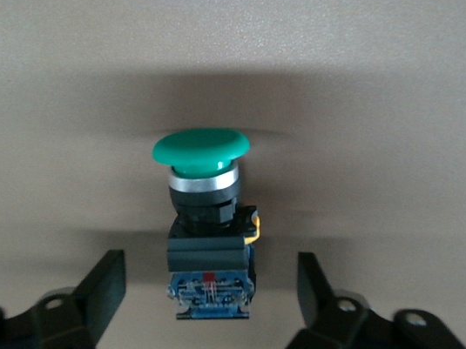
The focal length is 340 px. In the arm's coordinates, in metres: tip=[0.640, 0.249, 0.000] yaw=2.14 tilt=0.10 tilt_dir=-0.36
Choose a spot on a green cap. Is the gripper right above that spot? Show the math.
Green cap: pixel (196, 152)
Going straight down, the gripper lands at: (214, 264)
Offset right in the image ≈ -0.002 m
Offset up in the image ≈ 0.060 m
Image right, in the arm's axes = (cos(yaw), sin(yaw)) = (cos(2.14), sin(2.14)) = (-0.539, 0.842)
Image up, in the arm's axes = (-sin(yaw), cos(yaw)) = (-0.842, -0.539)
Move = offset right × image right + offset up × image up = -0.002 × (-0.539, 0.842) + 0.060 × (-0.842, -0.539) = (-0.049, -0.034) m
New position = tip + move = (0.640, 0.249) + (-0.049, -0.034) = (0.591, 0.215) m
Length of the move = √((-0.049)² + (-0.034)²) = 0.060 m
Lined up (within 0.02 m)? 0.060 ≥ 0.02, so no
